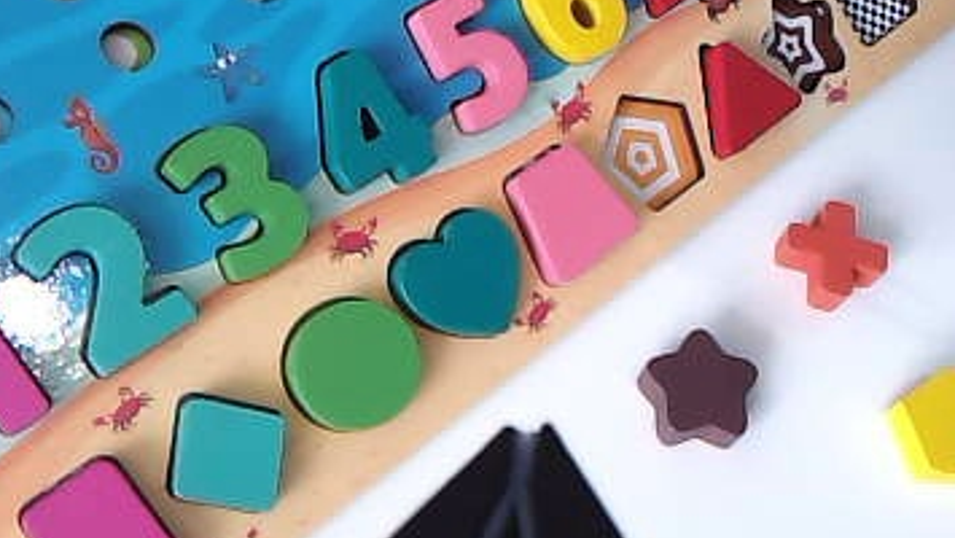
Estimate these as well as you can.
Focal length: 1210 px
If the arm picks up the brown star block seen at (698,386) and sets it down on the yellow pentagon, is its sideways motion in the image rightward?
=> yes
Would a hand coming straight in from the right edge of the frame pass the brown star block seen at (698,386)'s horizontal position before reaching the yellow pentagon's?
=> no
